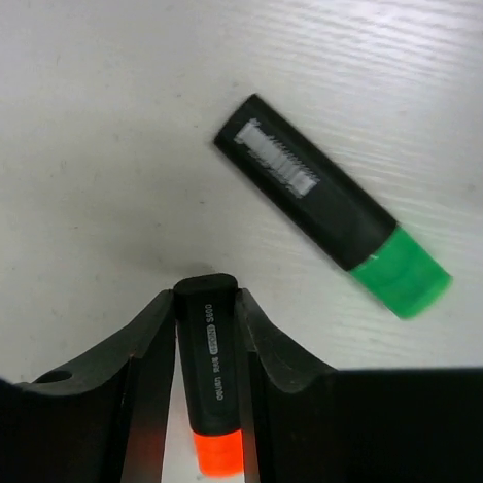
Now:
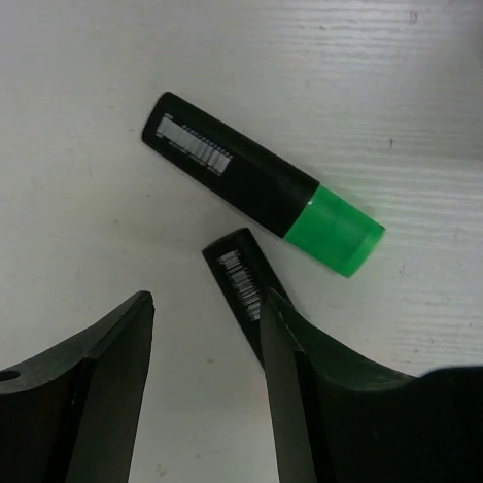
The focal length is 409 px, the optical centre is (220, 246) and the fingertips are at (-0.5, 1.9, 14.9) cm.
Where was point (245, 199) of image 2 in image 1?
[322, 228]
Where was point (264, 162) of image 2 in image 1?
[349, 192]
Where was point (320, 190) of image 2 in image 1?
[398, 230]
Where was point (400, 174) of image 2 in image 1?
[471, 220]
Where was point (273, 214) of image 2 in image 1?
[346, 247]
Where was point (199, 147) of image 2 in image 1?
[282, 163]
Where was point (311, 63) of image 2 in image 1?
[412, 92]
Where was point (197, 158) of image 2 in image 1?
[277, 174]
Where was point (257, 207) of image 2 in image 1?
[331, 237]
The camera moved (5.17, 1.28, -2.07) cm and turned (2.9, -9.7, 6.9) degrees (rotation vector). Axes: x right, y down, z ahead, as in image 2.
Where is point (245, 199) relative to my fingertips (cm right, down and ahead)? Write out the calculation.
Same point in image 1: (322, 228)
Lens distortion: small
Without the rotation = (322, 228) rotated by (-2.9, 9.7, -6.9) degrees = (397, 231)
Disparity in x = 397 - 245 = 152 px
Pixels from centre = 397 - 220 = 177 px
Depth = (focal length * move right - pixels from centre * move ahead) / disparity = (409 * 5.17 - 177 * (-2.07)) / 152 = (2114.53 - (-366.39)) / 152 = 2480.92 / 152 = 16.3 cm
Right of the camera = (x - centre x) * depth / focal length = (245 - 220) * 16.3 / 409 = 1.0 cm
Down from the camera = (y - centre y) * depth / focal length = (199 - 246) * 16.3 / 409 = -1.9 cm
From the fingertips = (right, down, depth) - fingertips = (1.0, -1.9, 16.3) - (-0.5, 1.9, 14.9) = (1.5, -3.8, 1.4) cm
Between the fingers? no
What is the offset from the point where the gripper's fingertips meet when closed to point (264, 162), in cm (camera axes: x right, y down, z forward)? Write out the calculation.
Same point in image 1: (349, 192)
Lens distortion: small
Without the rotation = (349, 192) rotated by (-2.9, 9.7, -6.9) degrees = (422, 190)
Disparity in x = 422 - 264 = 158 px
Pixels from centre = 422 - 220 = 202 px
Depth = (focal length * move right - pixels from centre * move ahead) / disparity = (409 * 5.17 - 202 * (-2.07)) / 158 = (2114.53 - (-418.14)) / 158 = 2532.67 / 158 = 16.0 cm
Right of the camera = (x - centre x) * depth / focal length = (264 - 220) * 16.0 / 409 = 1.7 cm
Down from the camera = (y - centre y) * depth / focal length = (162 - 246) * 16.0 / 409 = -3.3 cm
From the fingertips = (right, down, depth) - fingertips = (1.7, -3.3, 16.0) - (-0.5, 1.9, 14.9) = (2.2, -5.2, 1.1) cm
Between the fingers? no
